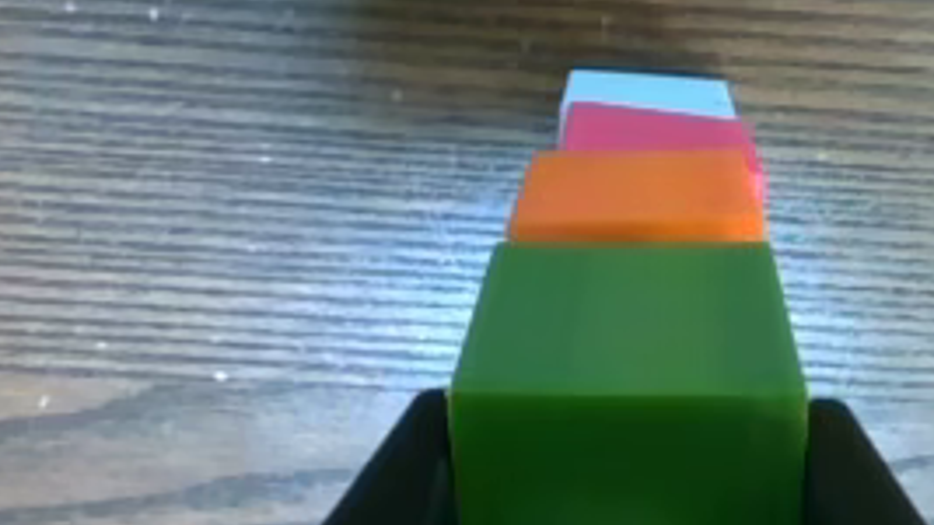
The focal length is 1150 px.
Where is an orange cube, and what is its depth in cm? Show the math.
Location: (603, 194)
Endpoints: (522, 196), (757, 196)
Apparent size = 757 - 522 = 235 px
Physical size ≈ 2.5 cm
Distance = focal length * physical size / apparent size = 1150 * 2.5 / 235 = 12.2 cm
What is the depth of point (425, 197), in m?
0.195
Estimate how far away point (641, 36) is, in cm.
18.8
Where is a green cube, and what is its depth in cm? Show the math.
Location: (624, 386)
Endpoints: (456, 460), (802, 460)
Apparent size = 802 - 456 = 346 px
Physical size ≈ 2.5 cm
Distance = focal length * physical size / apparent size = 1150 * 2.5 / 346 = 8.3 cm
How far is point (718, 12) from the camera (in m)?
0.187
